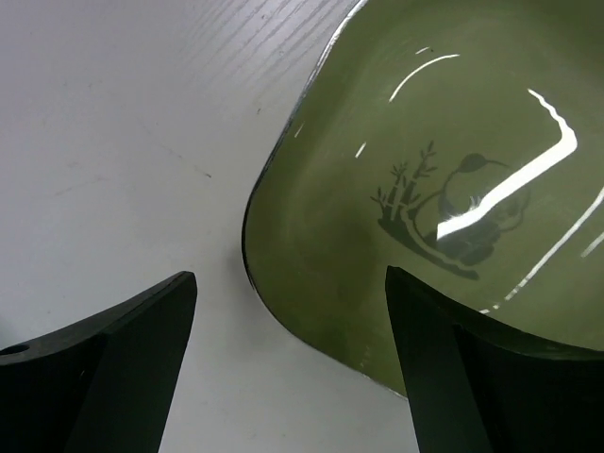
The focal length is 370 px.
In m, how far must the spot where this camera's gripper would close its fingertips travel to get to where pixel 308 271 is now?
0.023

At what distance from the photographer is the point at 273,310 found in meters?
0.183

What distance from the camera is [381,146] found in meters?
0.144

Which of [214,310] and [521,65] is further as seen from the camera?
[214,310]

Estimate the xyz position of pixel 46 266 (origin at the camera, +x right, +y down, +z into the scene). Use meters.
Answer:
(-0.138, 0.020, 0.198)

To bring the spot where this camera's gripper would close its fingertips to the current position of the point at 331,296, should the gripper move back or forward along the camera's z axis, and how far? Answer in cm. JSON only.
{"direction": "forward", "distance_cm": 2.5}

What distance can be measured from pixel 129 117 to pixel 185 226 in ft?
0.174

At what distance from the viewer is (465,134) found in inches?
5.41

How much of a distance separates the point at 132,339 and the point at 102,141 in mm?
108

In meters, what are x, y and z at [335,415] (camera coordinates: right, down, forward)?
(0.018, 0.104, 0.207)

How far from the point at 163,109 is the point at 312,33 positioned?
0.068 metres

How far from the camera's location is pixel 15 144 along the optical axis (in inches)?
6.76

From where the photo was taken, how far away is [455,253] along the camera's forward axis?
15.6 centimetres

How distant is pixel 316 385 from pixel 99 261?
5.16 inches

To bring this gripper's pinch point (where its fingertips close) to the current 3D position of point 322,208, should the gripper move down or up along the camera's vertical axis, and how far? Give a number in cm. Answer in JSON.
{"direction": "up", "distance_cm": 2.8}

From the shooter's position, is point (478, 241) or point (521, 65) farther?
point (478, 241)

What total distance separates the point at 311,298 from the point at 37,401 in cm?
12.5

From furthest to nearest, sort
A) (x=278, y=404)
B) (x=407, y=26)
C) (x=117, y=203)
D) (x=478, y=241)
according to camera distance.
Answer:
(x=278, y=404), (x=117, y=203), (x=478, y=241), (x=407, y=26)

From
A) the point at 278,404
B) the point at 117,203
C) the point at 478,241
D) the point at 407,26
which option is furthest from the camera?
the point at 278,404

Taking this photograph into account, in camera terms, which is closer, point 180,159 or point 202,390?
point 180,159

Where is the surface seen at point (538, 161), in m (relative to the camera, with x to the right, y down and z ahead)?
(0.087, -0.025, 0.137)

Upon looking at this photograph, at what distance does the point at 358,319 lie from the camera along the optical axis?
6.98 inches

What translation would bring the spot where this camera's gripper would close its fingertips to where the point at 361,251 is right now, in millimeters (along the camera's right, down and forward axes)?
(31, -10, 14)

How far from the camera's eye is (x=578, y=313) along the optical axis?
0.151 meters

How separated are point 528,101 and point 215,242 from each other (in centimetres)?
13.9

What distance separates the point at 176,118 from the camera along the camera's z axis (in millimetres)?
155

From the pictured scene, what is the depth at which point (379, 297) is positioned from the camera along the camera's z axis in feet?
0.559
